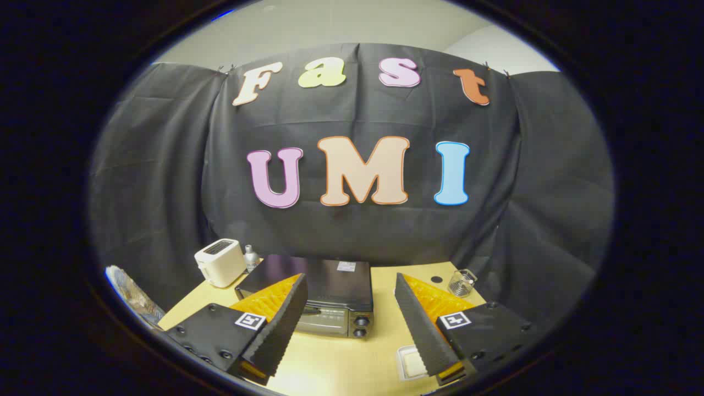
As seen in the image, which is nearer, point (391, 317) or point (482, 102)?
point (391, 317)

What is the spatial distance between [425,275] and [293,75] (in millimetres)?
1236

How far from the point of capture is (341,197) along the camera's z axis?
738mm

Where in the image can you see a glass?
[461,282]

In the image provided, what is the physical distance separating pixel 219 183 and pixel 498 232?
5.204 feet

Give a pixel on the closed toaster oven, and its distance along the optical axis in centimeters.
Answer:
(324, 294), 36.5 centimeters

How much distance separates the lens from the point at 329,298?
0.35 metres

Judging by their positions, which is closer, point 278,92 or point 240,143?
point 278,92

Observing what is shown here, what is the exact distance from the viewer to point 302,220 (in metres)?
0.78

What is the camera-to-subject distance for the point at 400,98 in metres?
0.62

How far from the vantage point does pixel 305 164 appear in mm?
713

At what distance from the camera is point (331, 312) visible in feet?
1.07

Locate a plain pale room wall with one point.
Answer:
(341,25)

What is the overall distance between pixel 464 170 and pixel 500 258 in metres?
0.63

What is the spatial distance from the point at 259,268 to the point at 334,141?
0.59 meters

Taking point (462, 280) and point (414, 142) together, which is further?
point (414, 142)

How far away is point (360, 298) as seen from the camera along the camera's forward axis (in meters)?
0.35

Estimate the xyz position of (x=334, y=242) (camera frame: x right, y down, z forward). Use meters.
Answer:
(-0.101, 0.196, 0.801)

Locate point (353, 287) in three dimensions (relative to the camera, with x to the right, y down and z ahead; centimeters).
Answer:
(-0.6, 23.0, 39.8)

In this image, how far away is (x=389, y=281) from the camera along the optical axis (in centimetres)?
67.9

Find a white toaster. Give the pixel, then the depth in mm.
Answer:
(220, 262), 510 mm

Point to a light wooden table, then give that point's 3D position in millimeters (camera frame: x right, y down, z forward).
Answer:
[385,308], at (101, 409, 523)
